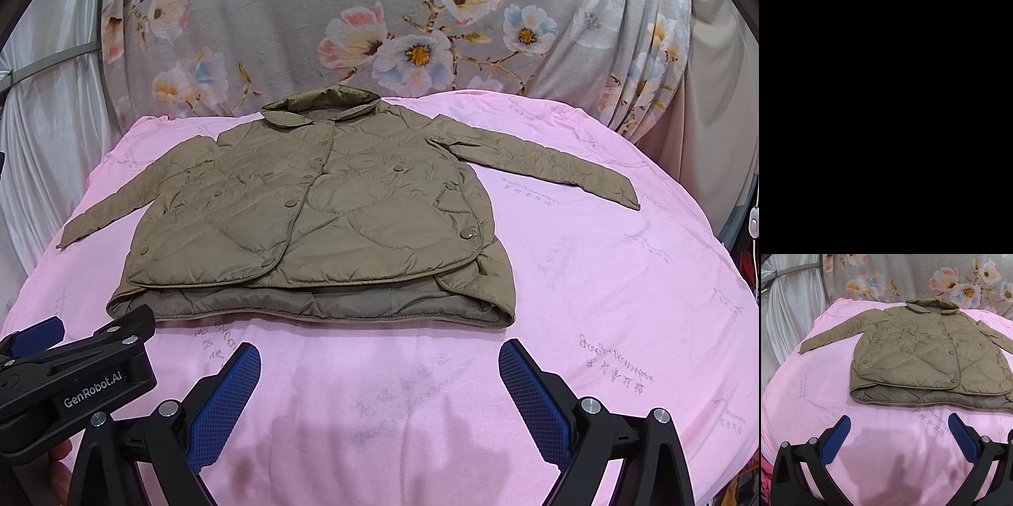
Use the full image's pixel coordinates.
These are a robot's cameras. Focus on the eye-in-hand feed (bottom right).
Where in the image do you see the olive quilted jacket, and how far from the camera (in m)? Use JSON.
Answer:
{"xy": [923, 358], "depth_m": 0.247}

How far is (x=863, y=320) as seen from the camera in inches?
18.37

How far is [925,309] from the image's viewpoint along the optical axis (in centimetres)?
49.0

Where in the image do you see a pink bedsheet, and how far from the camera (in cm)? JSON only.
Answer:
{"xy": [801, 409], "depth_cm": 23.9}

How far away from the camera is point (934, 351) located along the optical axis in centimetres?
25.7

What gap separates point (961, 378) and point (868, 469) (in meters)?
0.24

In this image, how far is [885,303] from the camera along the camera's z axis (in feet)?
2.17

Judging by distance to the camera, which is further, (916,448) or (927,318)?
(927,318)

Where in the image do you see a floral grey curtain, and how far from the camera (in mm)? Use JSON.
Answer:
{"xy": [918, 279], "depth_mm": 489}

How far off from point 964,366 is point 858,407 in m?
0.24

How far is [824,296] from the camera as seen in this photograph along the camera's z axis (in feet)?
1.82

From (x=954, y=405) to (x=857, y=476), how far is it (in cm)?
22.1

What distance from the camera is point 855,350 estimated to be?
32.9 cm

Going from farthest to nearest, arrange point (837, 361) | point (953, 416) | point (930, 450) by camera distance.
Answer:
point (837, 361) > point (930, 450) > point (953, 416)

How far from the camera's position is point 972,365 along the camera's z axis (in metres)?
0.22

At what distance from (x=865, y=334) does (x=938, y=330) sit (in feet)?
0.83

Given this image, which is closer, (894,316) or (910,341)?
(910,341)

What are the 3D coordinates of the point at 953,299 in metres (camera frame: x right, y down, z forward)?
(0.400, -0.512, 0.534)

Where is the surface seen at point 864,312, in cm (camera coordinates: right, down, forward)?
(-11.5, -32.3, 50.3)

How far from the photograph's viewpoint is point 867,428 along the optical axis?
0.20 metres
